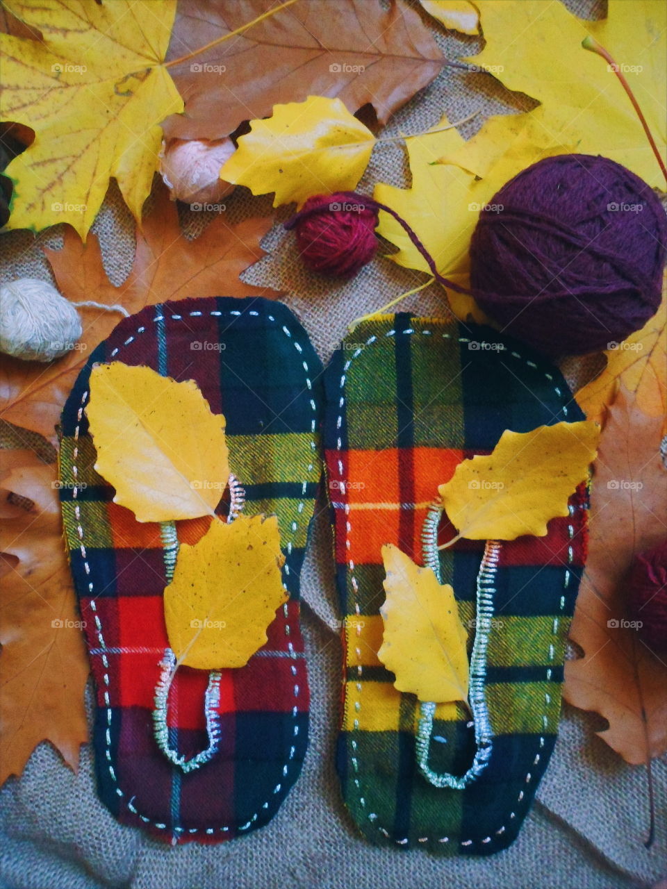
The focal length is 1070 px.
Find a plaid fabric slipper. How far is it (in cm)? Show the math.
Location: (132, 568)
Endpoints: (180, 839), (221, 297)
Apparent size = sqrt((221 - 180)**2 + (839 - 297)**2) = 544 px
Real size ~ 24.9 cm
Distance from the camera = focal length * real size / apparent size = 1070 * 24.9 / 544 = 49.0 cm
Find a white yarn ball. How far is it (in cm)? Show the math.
Location: (196, 169)
Endpoints: (160, 159), (233, 186)
Apparent size = sqrt((233 - 160)**2 + (186 - 159)**2) = 78 px
Real size ~ 3.5 cm
Distance from the camera = focal length * real size / apparent size = 1070 * 3.5 / 78 = 48.0 cm
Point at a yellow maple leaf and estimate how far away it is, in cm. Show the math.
Location: (458, 192)
Endpoints: (406, 267), (536, 108)
Apparent size = sqrt((536 - 406)**2 + (267 - 108)**2) = 205 px
Real size ~ 9.4 cm
Distance from the camera = focal length * real size / apparent size = 1070 * 9.4 / 205 = 49.1 cm
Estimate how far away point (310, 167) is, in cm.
48.2
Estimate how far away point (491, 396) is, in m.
0.492
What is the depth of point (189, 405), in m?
0.477
